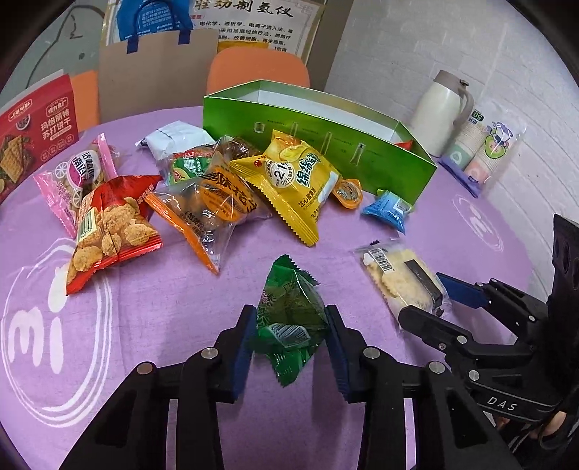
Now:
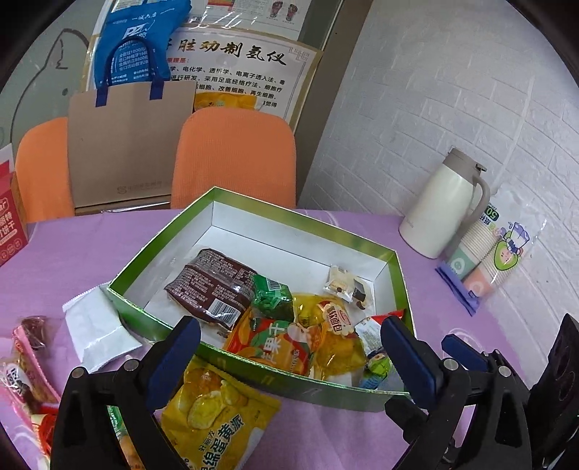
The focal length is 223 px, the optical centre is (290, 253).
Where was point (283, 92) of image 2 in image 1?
[291, 39]
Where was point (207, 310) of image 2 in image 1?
hidden
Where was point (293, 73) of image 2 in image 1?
[299, 23]
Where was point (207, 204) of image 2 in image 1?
[257, 89]
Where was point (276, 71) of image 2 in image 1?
[284, 22]
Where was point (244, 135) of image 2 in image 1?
[265, 67]
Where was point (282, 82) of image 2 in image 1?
[291, 31]
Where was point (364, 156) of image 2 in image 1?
[368, 87]
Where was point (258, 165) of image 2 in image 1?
hidden
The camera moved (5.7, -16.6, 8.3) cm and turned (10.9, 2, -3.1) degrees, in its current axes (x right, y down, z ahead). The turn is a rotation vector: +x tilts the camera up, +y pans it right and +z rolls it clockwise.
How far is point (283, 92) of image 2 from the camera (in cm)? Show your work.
Match in image 1: (291, 39)
Lens distortion: too large to triangulate
Depth ≈ 74.4 cm
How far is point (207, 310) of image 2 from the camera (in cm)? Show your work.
Match in image 1: hidden, so can't triangulate
Depth ≈ 19.4 cm
